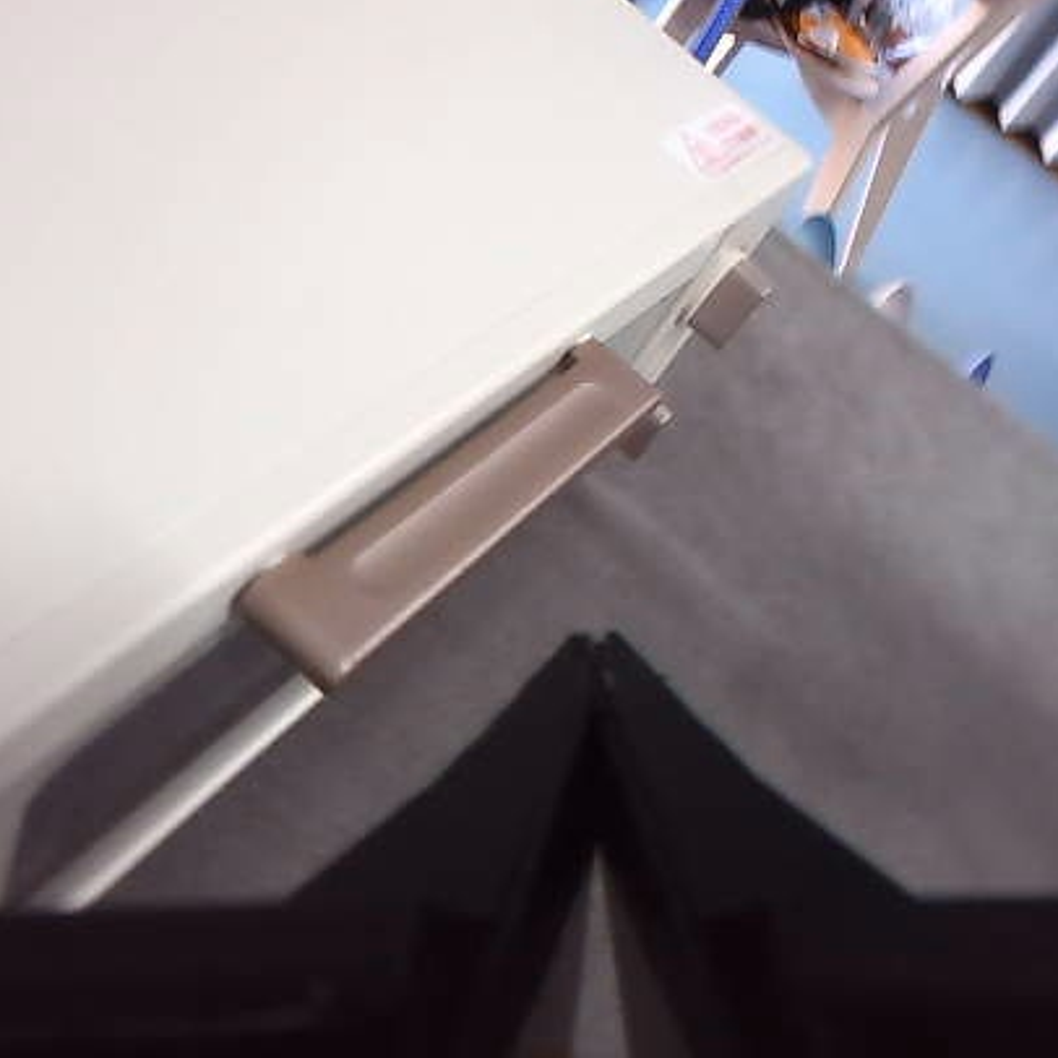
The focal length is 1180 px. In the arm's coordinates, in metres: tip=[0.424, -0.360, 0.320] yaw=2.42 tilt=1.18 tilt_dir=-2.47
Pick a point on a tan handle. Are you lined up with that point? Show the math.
Tan handle: at (332, 600)
Where the gripper would land, going straight down: (365, 1025)
Offset right in the picture ≈ -0.017 m
Offset up in the picture ≈ 0.082 m
Picture right, in the arm's axes = (cos(yaw), sin(yaw)) = (cos(2.42), sin(2.42)) = (-0.751, 0.661)
Picture up, in the arm's axes = (-sin(yaw), cos(yaw)) = (-0.661, -0.751)
Move = offset right × picture right + offset up × picture up = -0.017 × (-0.751, 0.661) + 0.082 × (-0.661, -0.751) = (-0.041, -0.073) m
Goal = tip + move = (0.424, -0.360) + (-0.041, -0.073) = (0.383, -0.433) m
Length of the move = √((-0.041)² + (-0.073)²) = 0.084 m
Lined up (within 0.02 m)? 0.084 ≥ 0.02, so no
